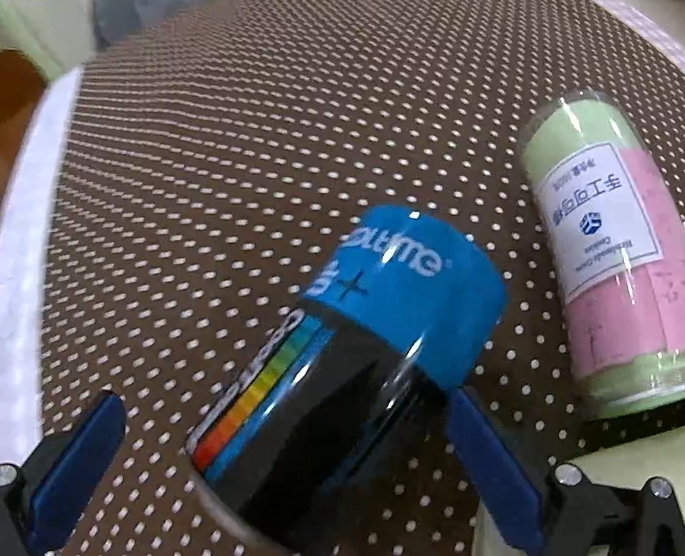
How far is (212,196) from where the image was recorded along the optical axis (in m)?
0.221

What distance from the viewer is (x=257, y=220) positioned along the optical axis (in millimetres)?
208

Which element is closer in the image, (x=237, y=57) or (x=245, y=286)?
(x=245, y=286)

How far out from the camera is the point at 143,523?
0.459ft

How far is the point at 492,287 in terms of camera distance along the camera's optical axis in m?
0.120

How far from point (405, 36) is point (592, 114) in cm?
19.8

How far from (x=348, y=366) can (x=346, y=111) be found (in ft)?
0.621

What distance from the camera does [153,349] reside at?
0.181 metres

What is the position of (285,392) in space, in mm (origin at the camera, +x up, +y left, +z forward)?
(-31, 15, 103)

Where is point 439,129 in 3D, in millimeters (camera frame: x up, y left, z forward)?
(90, -61, 221)

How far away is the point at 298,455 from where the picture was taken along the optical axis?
0.095 metres

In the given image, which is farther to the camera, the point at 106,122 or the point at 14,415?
the point at 106,122

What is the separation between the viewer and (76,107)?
12.47 inches

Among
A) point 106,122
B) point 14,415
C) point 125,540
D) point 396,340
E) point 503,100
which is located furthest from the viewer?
point 106,122

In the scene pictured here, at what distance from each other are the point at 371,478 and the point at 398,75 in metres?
0.252

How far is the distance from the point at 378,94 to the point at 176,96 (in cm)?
16.9

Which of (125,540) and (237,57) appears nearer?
(125,540)

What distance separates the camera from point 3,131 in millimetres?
353

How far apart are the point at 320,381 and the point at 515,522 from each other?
0.063 metres

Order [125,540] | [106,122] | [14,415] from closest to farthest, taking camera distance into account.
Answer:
[125,540], [14,415], [106,122]

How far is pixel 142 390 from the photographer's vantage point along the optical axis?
172mm

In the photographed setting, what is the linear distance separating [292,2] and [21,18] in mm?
1905

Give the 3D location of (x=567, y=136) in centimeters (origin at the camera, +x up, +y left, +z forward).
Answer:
(6.0, -10.0, 14.1)
